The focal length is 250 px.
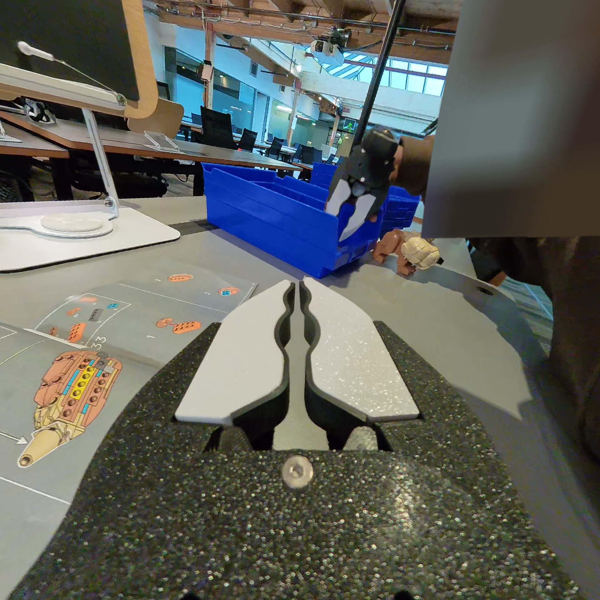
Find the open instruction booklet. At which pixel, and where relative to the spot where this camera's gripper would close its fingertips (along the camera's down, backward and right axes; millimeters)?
(97, 341), offset (39, -40, -147)

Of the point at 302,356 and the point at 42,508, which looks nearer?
the point at 42,508

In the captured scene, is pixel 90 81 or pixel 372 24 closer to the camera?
pixel 90 81

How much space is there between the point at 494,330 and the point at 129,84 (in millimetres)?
662

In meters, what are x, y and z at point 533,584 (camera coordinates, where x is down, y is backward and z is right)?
(0.042, -0.038, 0.035)

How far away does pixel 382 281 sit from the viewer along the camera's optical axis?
18.07 inches

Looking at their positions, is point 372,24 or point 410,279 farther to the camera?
point 372,24

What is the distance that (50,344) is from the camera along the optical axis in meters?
0.15

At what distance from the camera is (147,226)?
1.315 ft

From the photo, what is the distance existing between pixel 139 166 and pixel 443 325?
6.376ft

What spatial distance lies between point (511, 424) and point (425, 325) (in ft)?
0.49

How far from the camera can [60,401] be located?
0.424 ft

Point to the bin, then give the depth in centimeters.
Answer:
(276, 221), 39.7 centimeters

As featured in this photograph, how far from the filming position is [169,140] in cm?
169.4

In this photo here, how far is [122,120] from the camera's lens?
6.209 feet

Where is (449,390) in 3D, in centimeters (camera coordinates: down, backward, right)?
(2.5, -7.0, 4.2)

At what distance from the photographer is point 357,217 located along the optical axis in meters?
0.43

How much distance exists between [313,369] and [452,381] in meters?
0.26

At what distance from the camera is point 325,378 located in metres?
0.07
